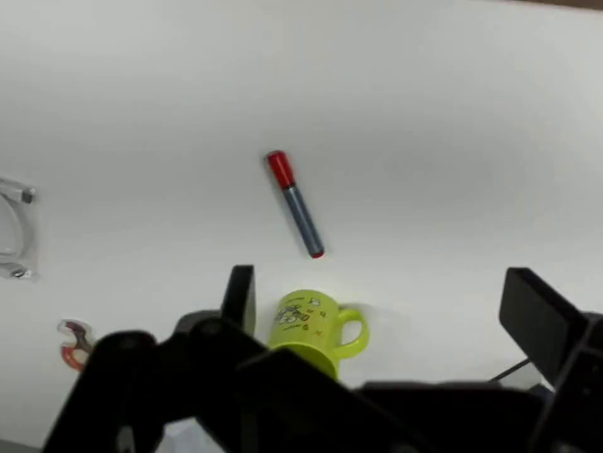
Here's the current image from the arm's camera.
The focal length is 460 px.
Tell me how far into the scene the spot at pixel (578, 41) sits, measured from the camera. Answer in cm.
approximately 39.8 cm
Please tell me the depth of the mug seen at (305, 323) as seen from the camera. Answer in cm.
approximately 50.0 cm
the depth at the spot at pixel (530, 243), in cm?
approximately 49.4 cm
